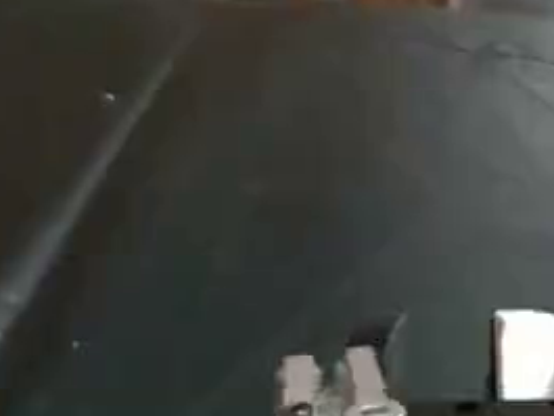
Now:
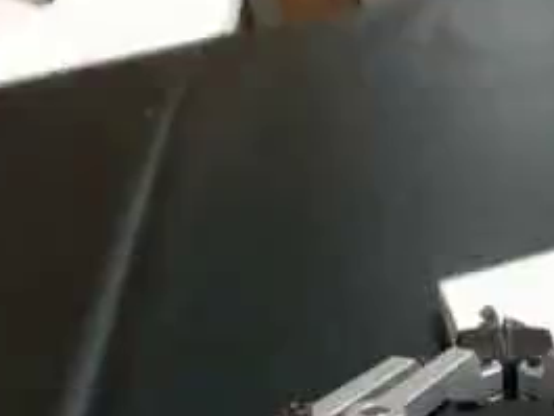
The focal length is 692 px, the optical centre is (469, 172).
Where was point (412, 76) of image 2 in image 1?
[534, 168]
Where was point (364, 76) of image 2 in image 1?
[456, 140]
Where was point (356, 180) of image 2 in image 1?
[406, 376]
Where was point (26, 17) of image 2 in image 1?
out of view
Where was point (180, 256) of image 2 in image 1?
out of view
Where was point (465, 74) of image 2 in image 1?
out of view
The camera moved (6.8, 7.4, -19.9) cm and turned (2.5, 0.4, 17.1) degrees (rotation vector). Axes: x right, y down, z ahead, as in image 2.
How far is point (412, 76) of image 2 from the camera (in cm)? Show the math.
Match in image 1: (534, 168)
Lens distortion: small
Without the rotation = (534, 168) rotated by (-2.5, -0.4, -17.1) degrees = (530, 180)
Parallax in x = 530 - 412 = 118 px
Pixels from centre = 530 - 469 = 61 px
Depth = (focal length * move right - pixels from centre * move ahead) / parallax = (692 * 6.8 - 61 * (-19.9)) / 118 = (4705.6 - (-1213.9)) / 118 = 5919.5 / 118 = 50.2 cm
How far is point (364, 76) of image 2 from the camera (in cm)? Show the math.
Match in image 1: (456, 140)
Lens distortion: small
Without the rotation = (456, 140) rotated by (-2.5, -0.4, -17.1) degrees = (447, 176)
Parallax in y = 176 - 76 = 100 px
Pixels from centre = 176 - 172 = 4 px
Depth = (focal length * move down - pixels from centre * move ahead) / parallax = (692 * 7.4 - 4 * (-19.9)) / 100 = (5120.8 - (-79.6)) / 100 = 5200.4 / 100 = 52.0 cm
